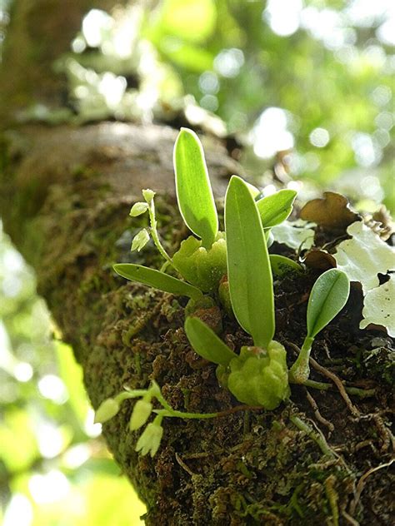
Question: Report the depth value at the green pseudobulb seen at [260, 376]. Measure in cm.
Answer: ~13.5 centimetres

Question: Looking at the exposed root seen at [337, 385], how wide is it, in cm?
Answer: ~0.1 centimetres

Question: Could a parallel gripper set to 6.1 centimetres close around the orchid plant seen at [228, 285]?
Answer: yes

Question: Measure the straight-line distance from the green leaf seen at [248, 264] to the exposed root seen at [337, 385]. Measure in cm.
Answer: ~2.4 centimetres

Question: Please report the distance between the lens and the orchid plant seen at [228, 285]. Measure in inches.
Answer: ~5.8 inches

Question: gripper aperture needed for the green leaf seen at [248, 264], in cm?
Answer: ~0.6 centimetres

